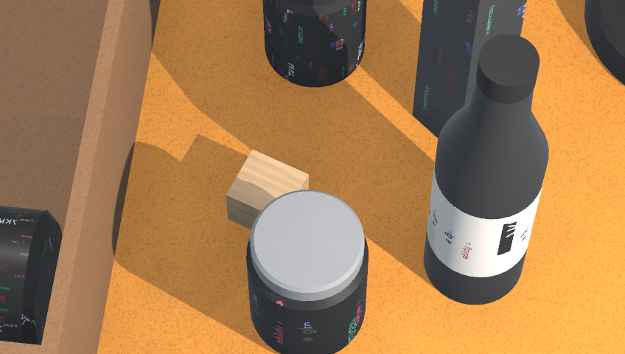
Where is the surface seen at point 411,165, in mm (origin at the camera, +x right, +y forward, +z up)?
(61, 1143, 7)

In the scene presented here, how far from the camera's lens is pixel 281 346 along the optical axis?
1069 mm

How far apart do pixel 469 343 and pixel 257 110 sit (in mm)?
203

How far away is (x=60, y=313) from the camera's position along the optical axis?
3.172 ft

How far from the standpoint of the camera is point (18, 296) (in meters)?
1.014

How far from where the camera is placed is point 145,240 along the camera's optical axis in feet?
3.672

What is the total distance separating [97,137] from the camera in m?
1.015

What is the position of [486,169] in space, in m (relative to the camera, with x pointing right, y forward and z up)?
(0.090, 0.963, 0.004)

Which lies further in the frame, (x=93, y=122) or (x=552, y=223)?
(x=552, y=223)

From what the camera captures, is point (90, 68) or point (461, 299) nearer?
point (461, 299)

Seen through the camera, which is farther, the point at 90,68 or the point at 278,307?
the point at 90,68

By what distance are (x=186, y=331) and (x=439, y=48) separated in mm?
223

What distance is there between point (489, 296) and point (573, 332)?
5.3 cm

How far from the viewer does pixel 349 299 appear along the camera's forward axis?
1.024 metres

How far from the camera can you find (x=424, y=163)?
114.4cm

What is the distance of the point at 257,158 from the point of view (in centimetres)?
110.8

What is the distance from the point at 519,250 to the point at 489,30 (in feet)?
0.416

